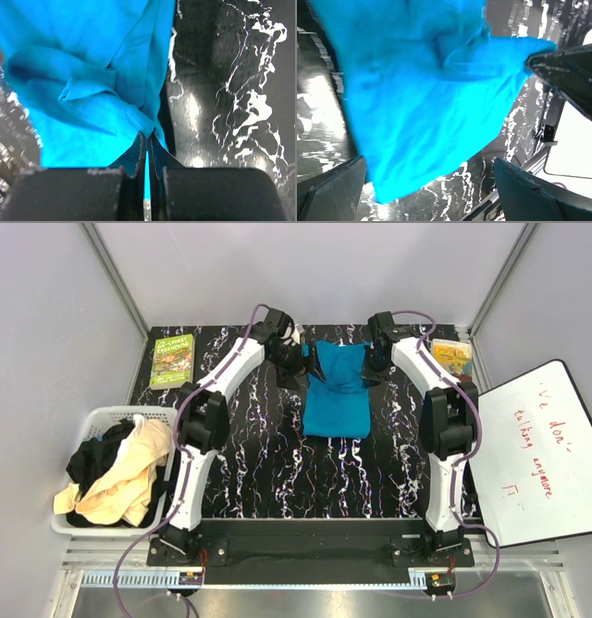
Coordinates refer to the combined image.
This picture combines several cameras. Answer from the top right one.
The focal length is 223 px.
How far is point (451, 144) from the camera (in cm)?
27.7
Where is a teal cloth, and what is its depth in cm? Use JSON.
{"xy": [420, 94], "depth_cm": 21.5}
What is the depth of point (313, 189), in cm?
8.6
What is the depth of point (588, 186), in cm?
66.4
